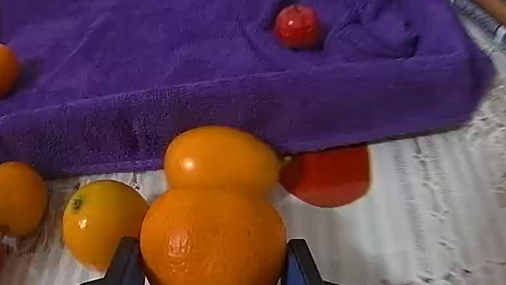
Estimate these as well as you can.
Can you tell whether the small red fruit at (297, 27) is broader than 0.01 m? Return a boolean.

True

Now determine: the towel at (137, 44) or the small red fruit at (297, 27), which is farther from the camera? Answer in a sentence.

The towel is the more distant one.

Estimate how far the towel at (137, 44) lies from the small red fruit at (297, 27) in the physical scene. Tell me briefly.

Somewhere around 0.102 m.

